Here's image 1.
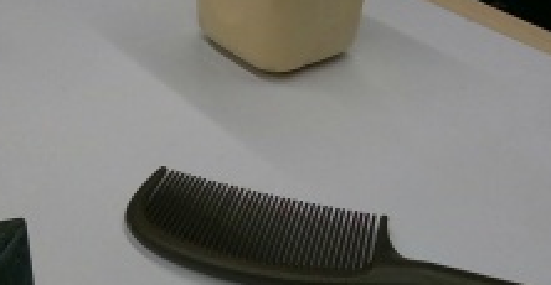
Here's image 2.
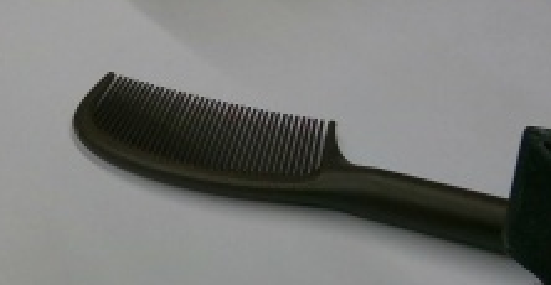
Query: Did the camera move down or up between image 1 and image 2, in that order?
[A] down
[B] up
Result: [A]
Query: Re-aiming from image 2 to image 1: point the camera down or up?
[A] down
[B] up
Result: [B]
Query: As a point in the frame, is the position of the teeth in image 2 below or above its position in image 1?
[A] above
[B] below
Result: [A]
